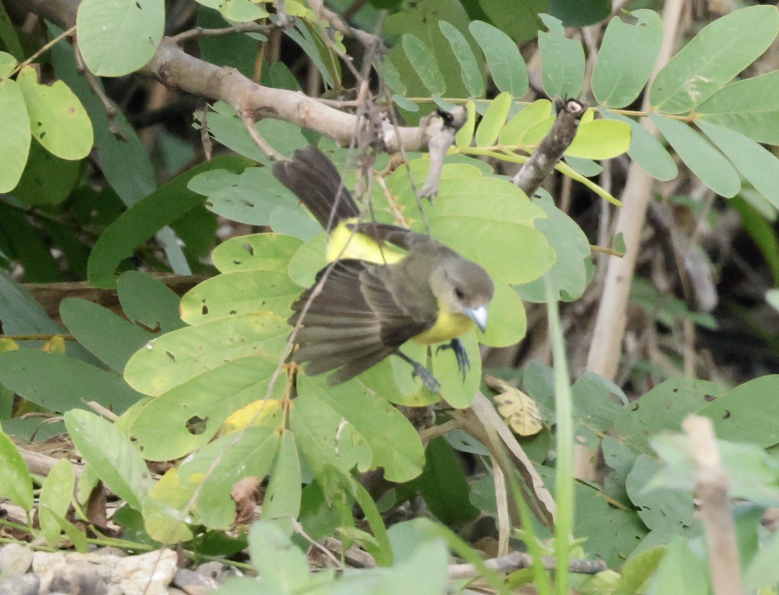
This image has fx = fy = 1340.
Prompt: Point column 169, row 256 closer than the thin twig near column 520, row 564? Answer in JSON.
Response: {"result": false}

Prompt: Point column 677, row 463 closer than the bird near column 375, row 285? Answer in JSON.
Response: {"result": true}

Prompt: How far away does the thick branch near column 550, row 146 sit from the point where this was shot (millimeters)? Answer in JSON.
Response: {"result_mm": 588}

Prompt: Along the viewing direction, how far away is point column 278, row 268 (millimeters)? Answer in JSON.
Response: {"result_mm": 647}

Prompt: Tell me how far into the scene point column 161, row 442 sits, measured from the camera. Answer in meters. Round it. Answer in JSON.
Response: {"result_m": 0.61}

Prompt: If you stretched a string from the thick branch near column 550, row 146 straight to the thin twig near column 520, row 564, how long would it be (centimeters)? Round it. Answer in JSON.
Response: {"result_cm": 18}

